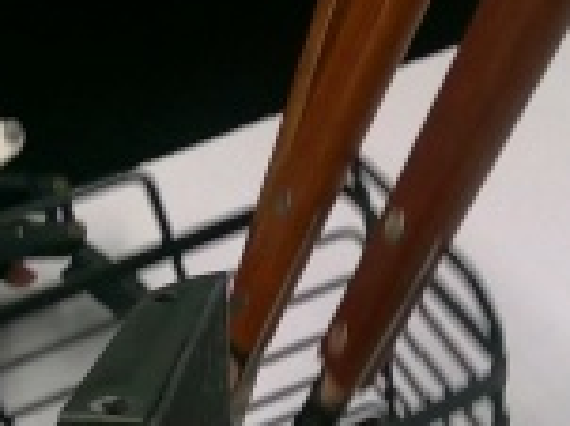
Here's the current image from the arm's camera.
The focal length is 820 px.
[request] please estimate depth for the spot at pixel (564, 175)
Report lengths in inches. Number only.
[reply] 16.0
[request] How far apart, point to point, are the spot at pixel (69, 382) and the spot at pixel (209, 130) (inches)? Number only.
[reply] 32.6
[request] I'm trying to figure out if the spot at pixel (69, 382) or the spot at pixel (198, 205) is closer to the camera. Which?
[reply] spot at pixel (69, 382)
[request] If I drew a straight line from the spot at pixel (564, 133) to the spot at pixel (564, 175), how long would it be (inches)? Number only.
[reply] 1.5
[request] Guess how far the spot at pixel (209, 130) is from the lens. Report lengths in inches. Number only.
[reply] 45.7
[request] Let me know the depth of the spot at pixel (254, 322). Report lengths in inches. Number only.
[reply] 8.1
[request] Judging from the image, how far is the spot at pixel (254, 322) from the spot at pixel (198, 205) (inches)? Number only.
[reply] 9.4
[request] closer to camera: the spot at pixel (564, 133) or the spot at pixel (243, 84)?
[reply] spot at pixel (564, 133)
